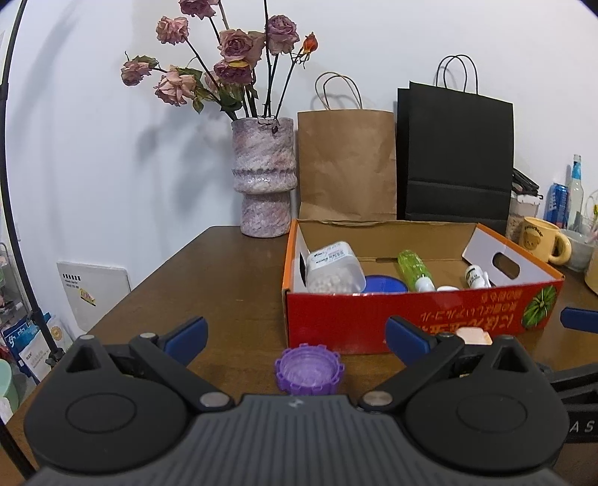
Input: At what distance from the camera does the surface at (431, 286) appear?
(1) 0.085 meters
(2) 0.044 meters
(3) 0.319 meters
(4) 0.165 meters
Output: (3) 0.319 meters
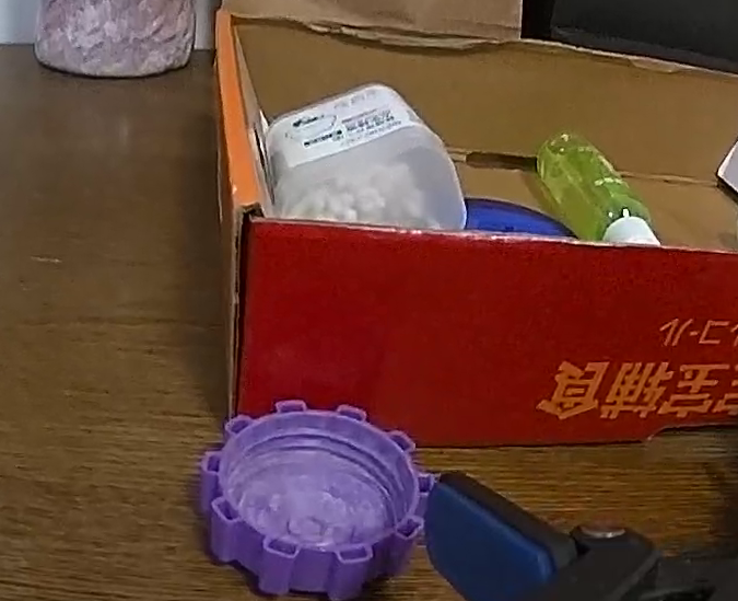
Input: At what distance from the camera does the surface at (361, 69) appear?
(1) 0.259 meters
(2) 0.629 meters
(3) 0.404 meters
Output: (3) 0.404 meters
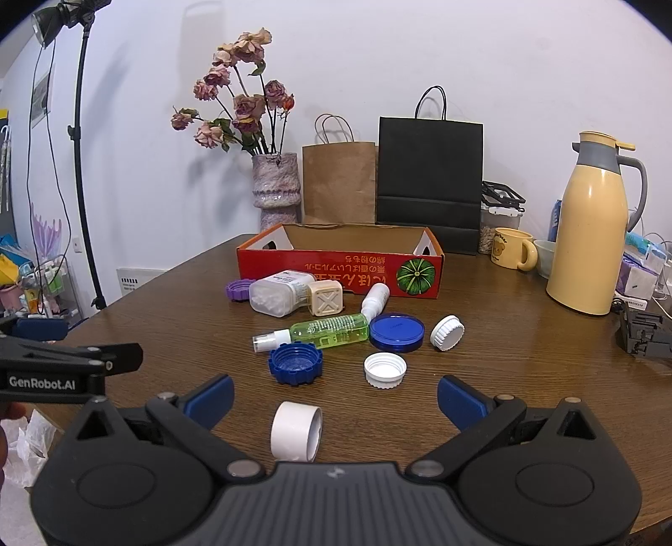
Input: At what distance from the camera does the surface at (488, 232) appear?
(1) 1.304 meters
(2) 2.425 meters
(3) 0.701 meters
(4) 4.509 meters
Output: (3) 0.701 meters
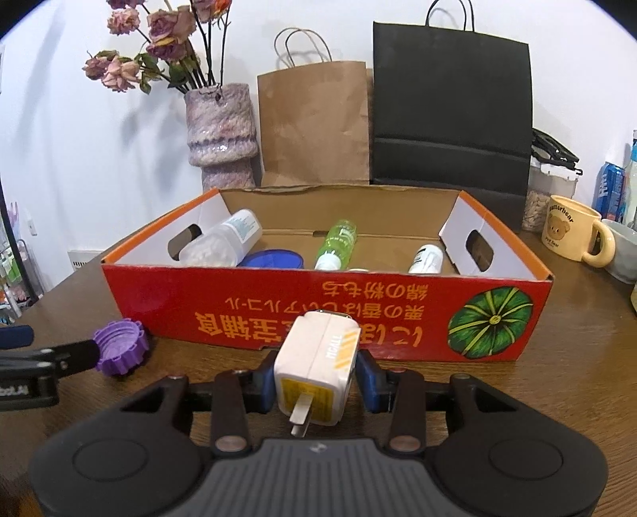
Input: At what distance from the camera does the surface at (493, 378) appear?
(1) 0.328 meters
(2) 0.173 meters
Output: (2) 0.173 meters
